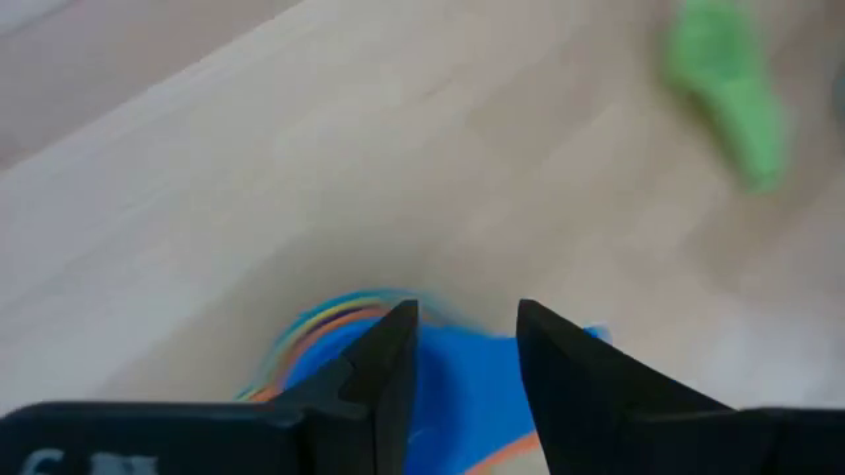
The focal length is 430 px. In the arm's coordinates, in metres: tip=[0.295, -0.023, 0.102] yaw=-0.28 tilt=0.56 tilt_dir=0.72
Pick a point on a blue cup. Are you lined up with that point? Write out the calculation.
Blue cup: pixel (461, 395)
Going straight down, the gripper lands at: (376, 305)
Gap right in the picture ≈ 0.016 m
Gap up in the picture ≈ -0.030 m
Picture right, in the arm's axes = (cos(yaw), sin(yaw)) = (cos(-0.28), sin(-0.28)) = (0.961, -0.276)
Picture up, in the arm's axes = (-sin(yaw), cos(yaw)) = (0.276, 0.961)
Move = gap right · picture right + gap up · picture up = 0.016 · (0.961, -0.276) + (-0.030) · (0.276, 0.961) = (0.007, -0.033) m
Target = tip + move = (0.295, -0.023) + (0.007, -0.033) = (0.302, -0.056) m
Distance to move = √(0.007² + (-0.033)²) = 0.034 m
Lined up (within 0.02 m)? 0.034 ≥ 0.02, so no
